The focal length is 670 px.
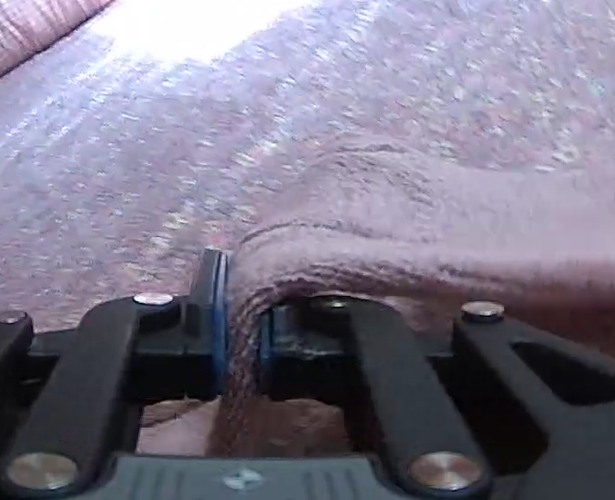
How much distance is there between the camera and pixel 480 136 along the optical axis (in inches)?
10.49

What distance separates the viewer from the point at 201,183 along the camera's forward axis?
1.180 feet

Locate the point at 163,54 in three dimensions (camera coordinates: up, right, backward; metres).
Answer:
(0.188, -0.140, -0.633)

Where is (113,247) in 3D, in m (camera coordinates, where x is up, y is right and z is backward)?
(-0.001, -0.101, -0.347)

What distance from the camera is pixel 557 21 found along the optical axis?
0.305m

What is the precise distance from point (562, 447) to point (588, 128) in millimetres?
194

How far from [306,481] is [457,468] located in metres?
0.014

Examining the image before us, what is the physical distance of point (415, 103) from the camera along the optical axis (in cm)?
31.4

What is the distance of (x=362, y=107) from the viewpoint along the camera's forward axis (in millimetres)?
338

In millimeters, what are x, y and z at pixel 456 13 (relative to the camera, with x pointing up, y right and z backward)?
(134, 88, -373)

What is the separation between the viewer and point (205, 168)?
37.1 centimetres

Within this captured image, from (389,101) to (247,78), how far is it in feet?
0.519

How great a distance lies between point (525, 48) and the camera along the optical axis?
300 millimetres

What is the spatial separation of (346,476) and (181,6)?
2.675 ft

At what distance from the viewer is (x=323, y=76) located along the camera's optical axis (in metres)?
0.396

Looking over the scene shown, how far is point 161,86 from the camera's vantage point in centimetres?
54.6
